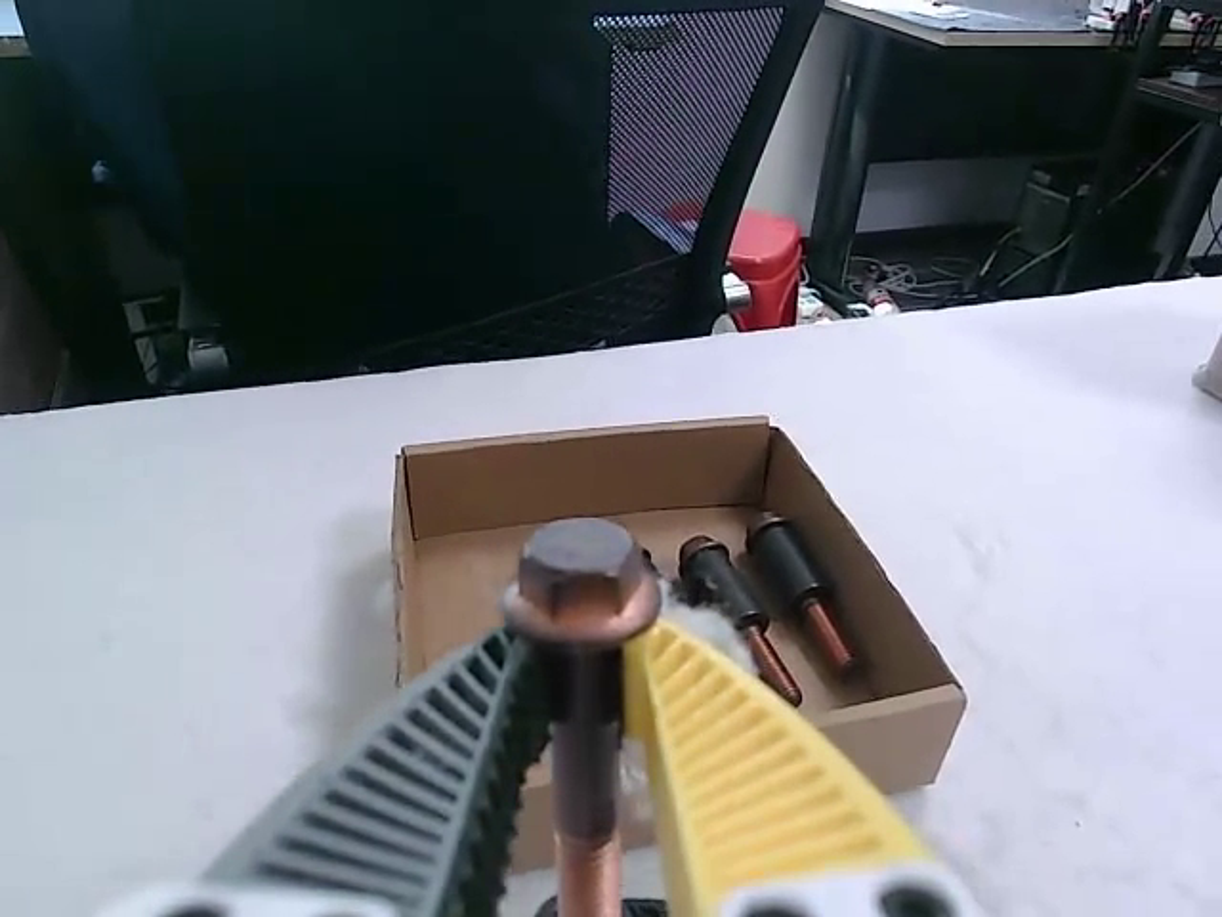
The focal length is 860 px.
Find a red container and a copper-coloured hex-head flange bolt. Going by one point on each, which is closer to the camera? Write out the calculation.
Red container: at (766, 247), depth ~ 132.3 cm
Copper-coloured hex-head flange bolt: at (783, 562), depth ~ 33.0 cm
Depths: 33.0 < 132.3
Closer: copper-coloured hex-head flange bolt
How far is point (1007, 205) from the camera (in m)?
1.991
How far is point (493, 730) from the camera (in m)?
0.101
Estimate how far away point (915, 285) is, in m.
1.906
